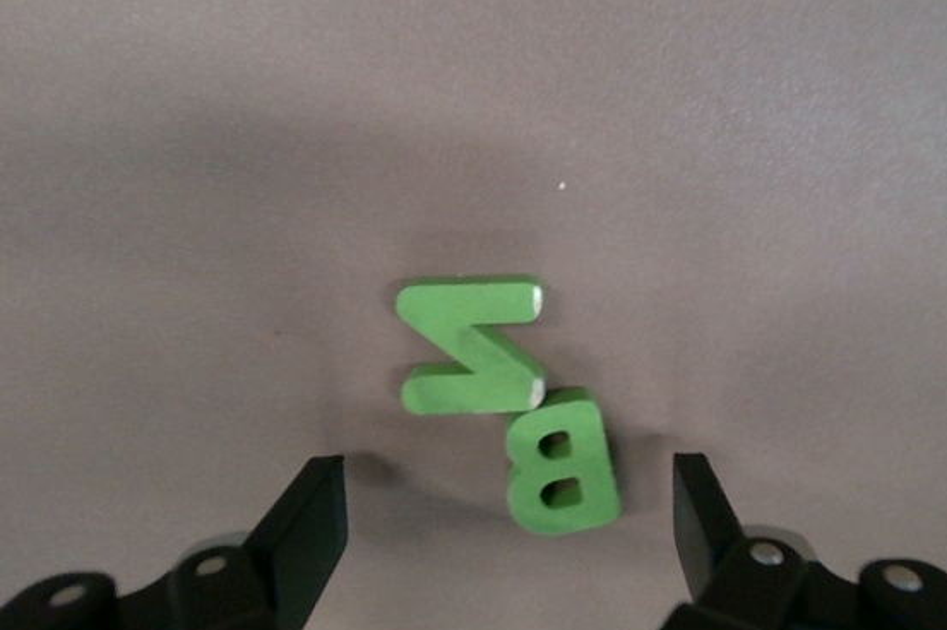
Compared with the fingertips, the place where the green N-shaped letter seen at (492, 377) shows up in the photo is higher.
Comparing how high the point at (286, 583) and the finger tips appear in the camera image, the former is lower.
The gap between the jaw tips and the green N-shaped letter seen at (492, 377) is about 3.1 centimetres.
